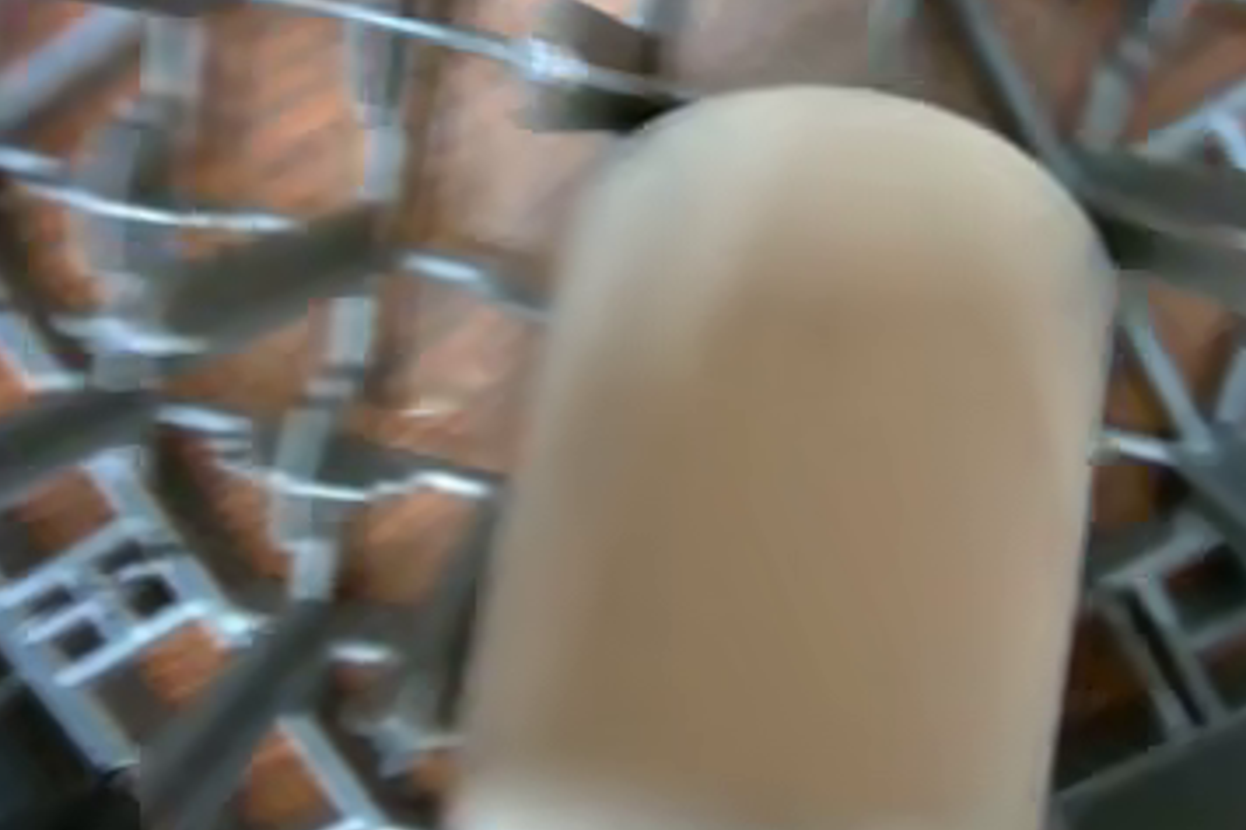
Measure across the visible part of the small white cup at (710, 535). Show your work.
True size ≈ 5.9 cm
Endpoints: (506, 509), (1076, 582)
Size in pixels = √((1076 − 506)² + (582 − 509)²) = 575 px
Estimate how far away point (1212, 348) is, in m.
0.19
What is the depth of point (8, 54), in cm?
18.3
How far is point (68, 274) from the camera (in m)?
0.20
